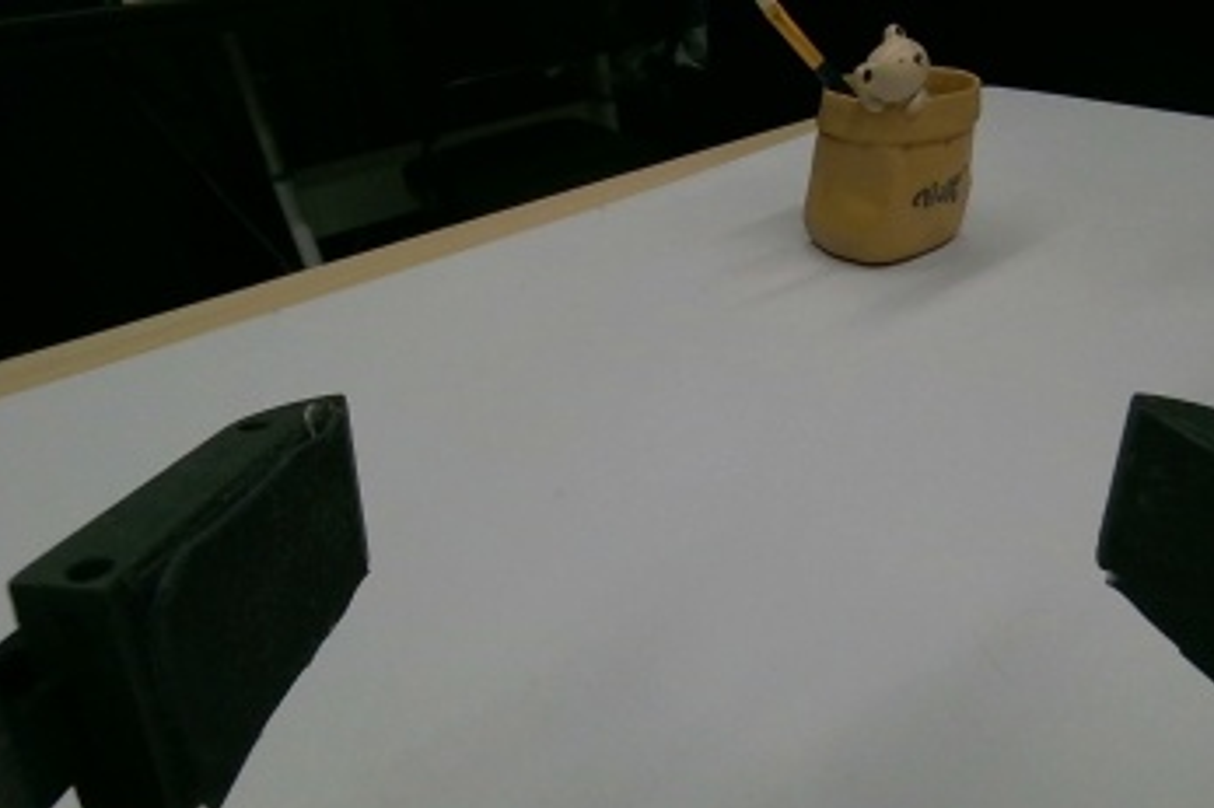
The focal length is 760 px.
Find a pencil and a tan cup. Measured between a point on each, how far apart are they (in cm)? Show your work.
Pencil: at (809, 61), depth: about 35.8 cm
Tan cup: at (893, 155), depth: about 35.0 cm
Offset across the image: about 6.1 cm
Depth offset = 35.8 - 35.0 = 0.8 cm
Total distance = sqrt(offset across the image^2 + depth offset^2) = sqrt(6.1^2 + 0.8^2) = 6.2 cm
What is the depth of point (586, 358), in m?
0.333
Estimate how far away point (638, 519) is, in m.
0.246
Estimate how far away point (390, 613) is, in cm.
22.1
